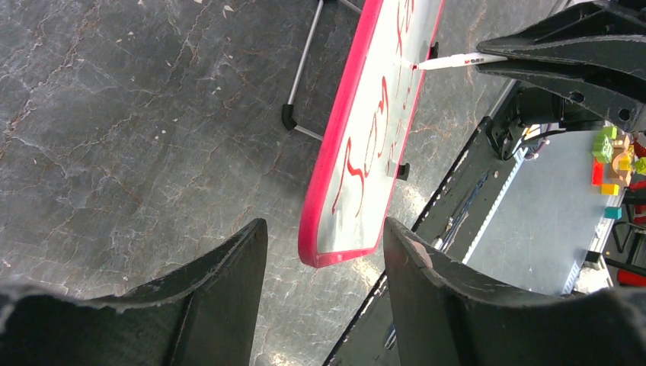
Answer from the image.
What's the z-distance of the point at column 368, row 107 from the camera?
Depth: 14.8 cm.

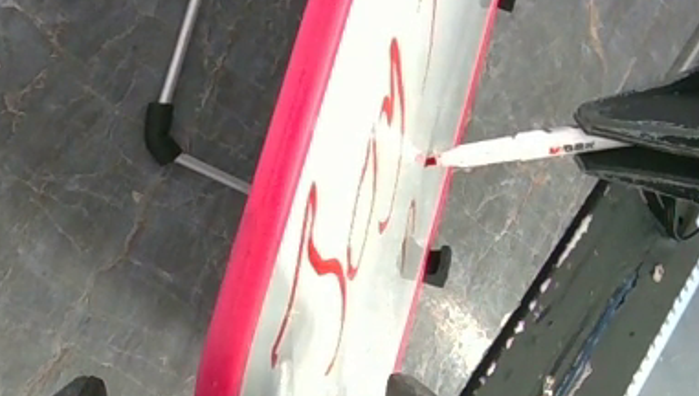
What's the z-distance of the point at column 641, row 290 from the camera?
Depth: 55.7 cm.

